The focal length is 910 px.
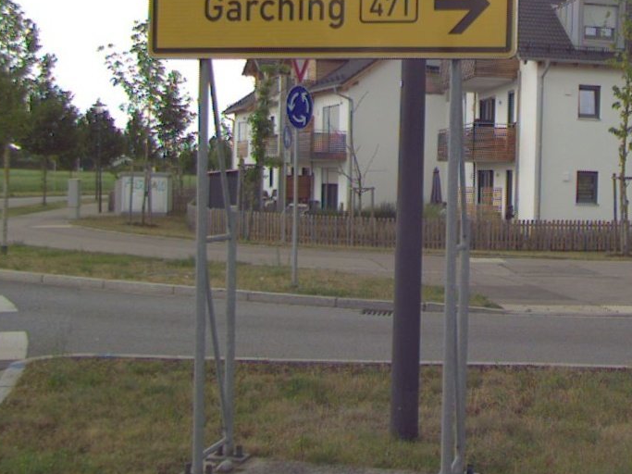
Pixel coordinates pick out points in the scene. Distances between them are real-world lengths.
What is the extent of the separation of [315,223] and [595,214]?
10367 millimetres

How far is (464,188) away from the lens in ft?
132

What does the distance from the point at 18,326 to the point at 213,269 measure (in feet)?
20.6

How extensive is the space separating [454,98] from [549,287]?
2943 centimetres

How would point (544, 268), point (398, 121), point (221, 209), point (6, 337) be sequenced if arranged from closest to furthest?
point (6, 337) < point (544, 268) < point (221, 209) < point (398, 121)

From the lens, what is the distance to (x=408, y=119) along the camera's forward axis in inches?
1697

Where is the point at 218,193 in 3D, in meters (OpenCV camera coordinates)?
(-3.63, -1.65, 35.98)

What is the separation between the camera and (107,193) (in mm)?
41380

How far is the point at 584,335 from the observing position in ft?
30.0

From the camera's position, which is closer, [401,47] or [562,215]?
[401,47]

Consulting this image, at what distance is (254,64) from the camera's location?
14.4 feet

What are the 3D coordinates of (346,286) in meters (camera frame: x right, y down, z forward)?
(0.44, 0.63, 12.28)

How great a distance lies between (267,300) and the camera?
11355mm

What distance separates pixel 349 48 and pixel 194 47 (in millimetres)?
755

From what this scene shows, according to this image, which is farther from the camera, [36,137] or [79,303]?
[36,137]

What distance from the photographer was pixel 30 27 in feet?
63.4

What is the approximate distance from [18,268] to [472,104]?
2766 cm

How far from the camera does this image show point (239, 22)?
4.22 metres

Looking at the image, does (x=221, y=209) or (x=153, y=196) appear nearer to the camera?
(x=221, y=209)

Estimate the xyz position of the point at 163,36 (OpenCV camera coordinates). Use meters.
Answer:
(-0.70, -0.90, 4.35)

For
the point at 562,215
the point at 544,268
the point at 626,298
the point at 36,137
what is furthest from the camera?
the point at 36,137

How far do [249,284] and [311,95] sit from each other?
268 centimetres

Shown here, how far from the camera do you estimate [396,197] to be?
4317 centimetres
